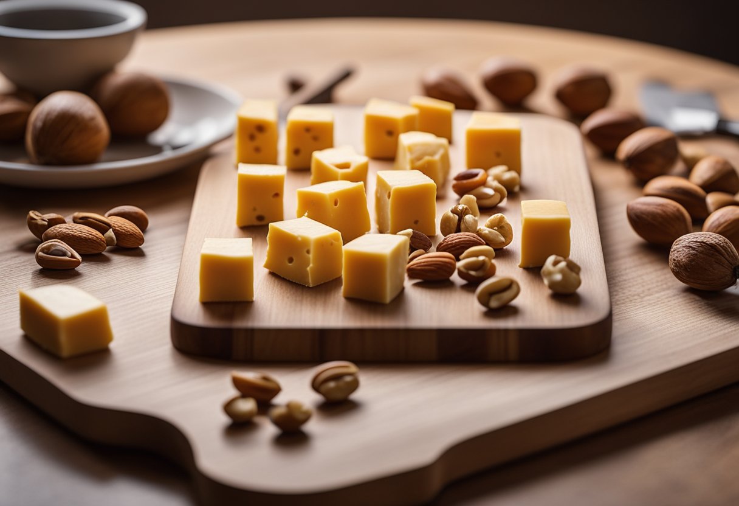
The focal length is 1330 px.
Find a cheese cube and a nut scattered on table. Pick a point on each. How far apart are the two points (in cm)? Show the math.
Cheese cube: at (64, 320), depth ≈ 48.8 cm
Nut scattered on table: at (335, 380), depth ≈ 47.2 cm
Gap across the image ≈ 10.2 cm
Depth gap = 48.8 - 47.2 = 1.6 cm
Straight-line distance = √(gap across the image² + depth gap²) = √(10.2² + 1.6²) = 10.3 cm
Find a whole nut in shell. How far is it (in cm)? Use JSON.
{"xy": [67, 130], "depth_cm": 62.3}
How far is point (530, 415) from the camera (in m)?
0.465
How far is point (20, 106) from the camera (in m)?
0.665
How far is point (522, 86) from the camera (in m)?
0.778
